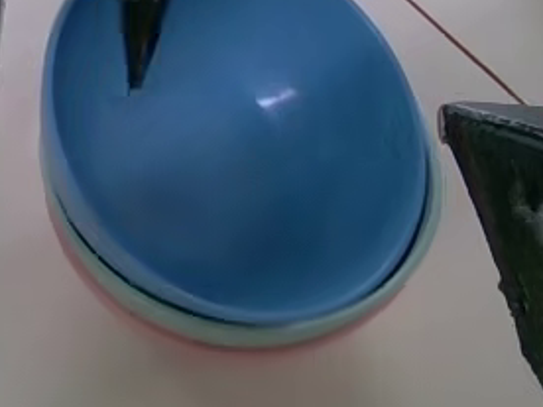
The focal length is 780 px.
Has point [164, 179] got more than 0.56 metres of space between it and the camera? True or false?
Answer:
False
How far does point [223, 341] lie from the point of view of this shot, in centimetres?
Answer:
About 21.6 centimetres
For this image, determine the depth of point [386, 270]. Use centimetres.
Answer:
About 22.1 centimetres
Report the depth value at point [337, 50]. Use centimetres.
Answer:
About 26.0 centimetres
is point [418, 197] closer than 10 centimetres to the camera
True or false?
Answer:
False
